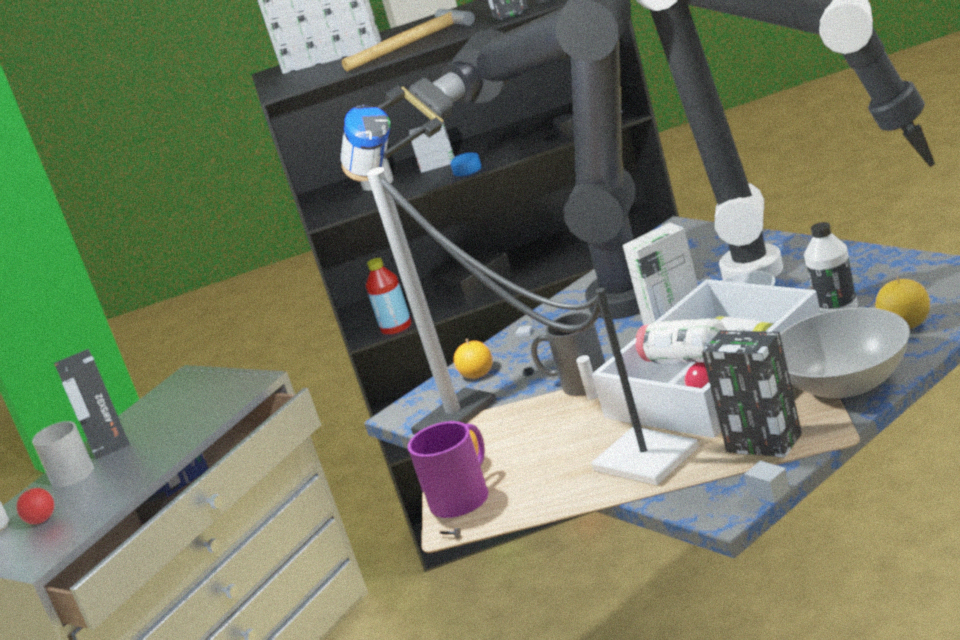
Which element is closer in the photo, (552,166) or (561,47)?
(561,47)

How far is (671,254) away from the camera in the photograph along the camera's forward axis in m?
2.530

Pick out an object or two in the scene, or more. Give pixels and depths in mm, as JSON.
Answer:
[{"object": "bowl", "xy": [844, 350], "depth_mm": 2356}, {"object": "bottle", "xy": [829, 270], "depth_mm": 2458}]

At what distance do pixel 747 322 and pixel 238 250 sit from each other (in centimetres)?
339.2

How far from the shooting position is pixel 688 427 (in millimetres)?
2294

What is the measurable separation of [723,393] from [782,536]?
1258mm

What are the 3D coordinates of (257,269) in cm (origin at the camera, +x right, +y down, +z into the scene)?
(-76.7, -17.4, 558.9)

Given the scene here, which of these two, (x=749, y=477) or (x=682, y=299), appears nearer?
(x=749, y=477)

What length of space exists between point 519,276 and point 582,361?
3.438ft

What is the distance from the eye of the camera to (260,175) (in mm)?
5475

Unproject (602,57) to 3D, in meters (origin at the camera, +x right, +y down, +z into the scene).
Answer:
(0.188, -0.404, 2.492)

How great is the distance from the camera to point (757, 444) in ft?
7.179

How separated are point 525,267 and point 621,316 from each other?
0.838 metres

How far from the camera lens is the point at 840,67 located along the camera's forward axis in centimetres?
575.3

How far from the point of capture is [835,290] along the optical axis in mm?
2472

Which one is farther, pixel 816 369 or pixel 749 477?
pixel 816 369

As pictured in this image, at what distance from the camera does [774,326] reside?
7.720 feet

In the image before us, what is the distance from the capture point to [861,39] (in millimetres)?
2433
